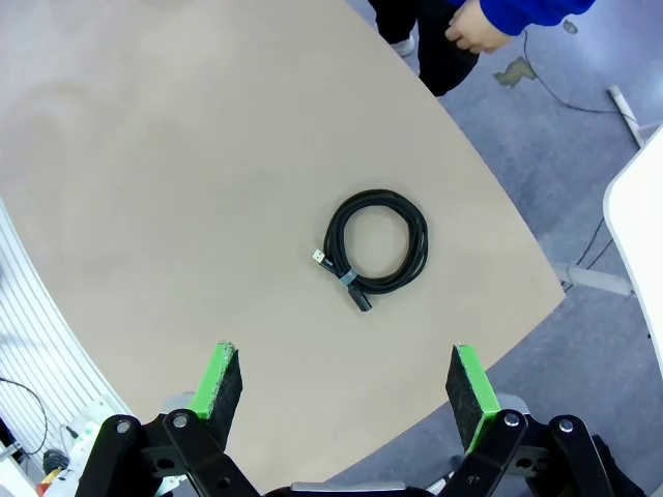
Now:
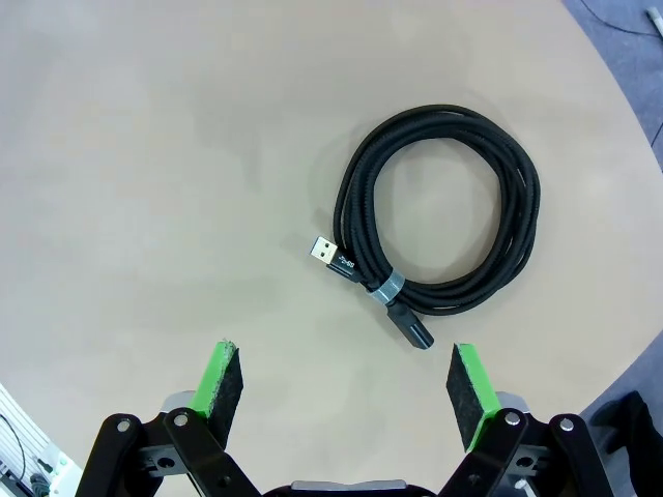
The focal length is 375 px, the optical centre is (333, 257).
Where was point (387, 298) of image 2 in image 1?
[347, 282]
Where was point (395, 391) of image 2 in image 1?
[352, 342]
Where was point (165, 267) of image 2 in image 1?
[232, 261]
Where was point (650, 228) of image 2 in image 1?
[513, 255]
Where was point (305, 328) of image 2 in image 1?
[304, 299]
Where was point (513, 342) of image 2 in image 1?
[420, 317]
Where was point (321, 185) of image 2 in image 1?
[319, 225]
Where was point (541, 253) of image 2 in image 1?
[434, 266]
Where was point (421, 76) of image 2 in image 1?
[371, 173]
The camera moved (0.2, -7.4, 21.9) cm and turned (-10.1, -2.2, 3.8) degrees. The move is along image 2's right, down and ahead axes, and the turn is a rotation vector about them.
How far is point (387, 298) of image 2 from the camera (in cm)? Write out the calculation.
Same point in image 1: (347, 282)
Lens distortion: small
Without the rotation = (347, 282) rotated by (10.1, 2.2, -3.8) degrees = (361, 214)
Disparity in y = 214 − 298 = -84 px
Pixels from centre = 214 − 257 = -43 px
Depth = (focal length × move down − pixels from centre × move ahead) / disparity = (375 × (-7.4) − (-43) × 21.9) / (-84) = (-2775 − (-941.7)) / (-84) = -1833.3 / (-84) = 21.8 cm
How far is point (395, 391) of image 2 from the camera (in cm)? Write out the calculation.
Same point in image 1: (352, 342)
Lens distortion: too large to triangulate
Depth ≈ 25.2 cm
